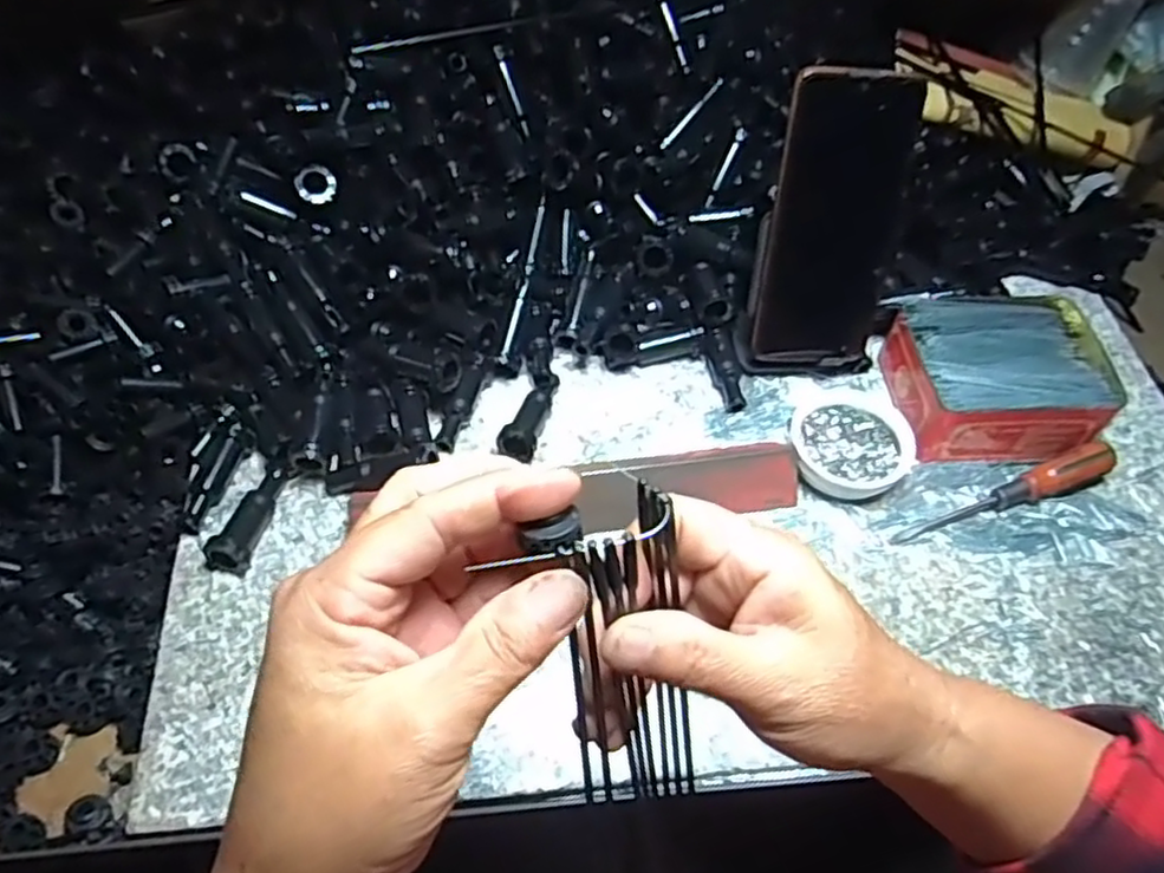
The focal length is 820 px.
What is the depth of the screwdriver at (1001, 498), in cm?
49.2
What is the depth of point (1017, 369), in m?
0.508
